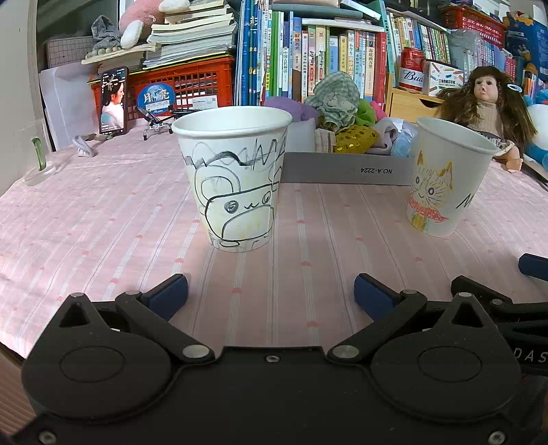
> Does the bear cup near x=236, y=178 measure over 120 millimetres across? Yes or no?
No
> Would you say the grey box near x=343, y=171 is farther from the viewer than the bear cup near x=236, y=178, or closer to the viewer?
farther
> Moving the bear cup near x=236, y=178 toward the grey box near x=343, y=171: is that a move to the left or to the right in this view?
right
